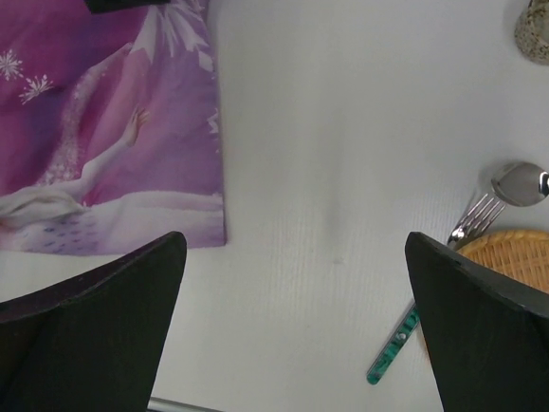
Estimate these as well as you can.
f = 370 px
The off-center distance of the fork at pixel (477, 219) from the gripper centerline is 17 cm to the right.
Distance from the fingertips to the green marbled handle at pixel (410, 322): 26 cm.
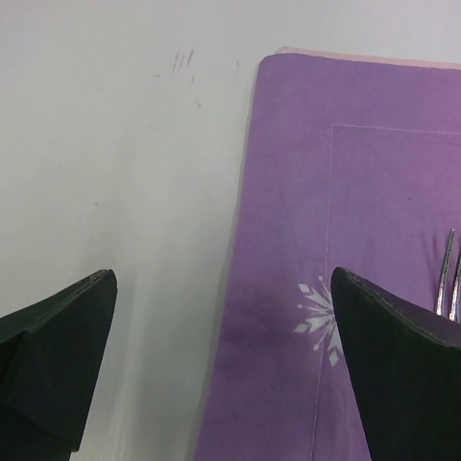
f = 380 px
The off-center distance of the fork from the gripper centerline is 11 cm to the right.
